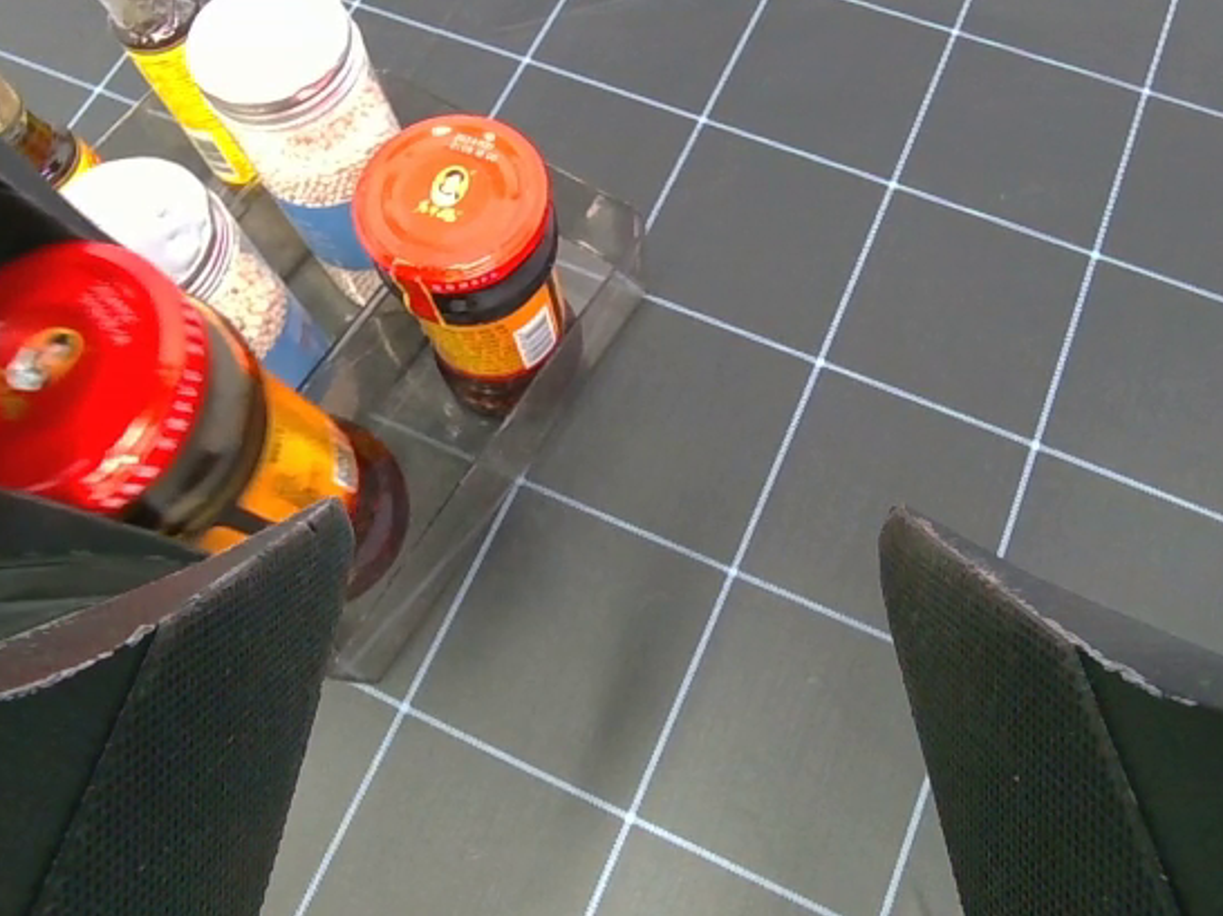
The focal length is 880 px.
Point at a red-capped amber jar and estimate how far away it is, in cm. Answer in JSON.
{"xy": [453, 211], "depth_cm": 28.7}
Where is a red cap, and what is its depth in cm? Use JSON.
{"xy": [59, 384], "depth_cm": 17.5}
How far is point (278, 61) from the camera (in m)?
0.292
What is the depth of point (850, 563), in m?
0.380
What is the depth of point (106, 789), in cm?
8.2
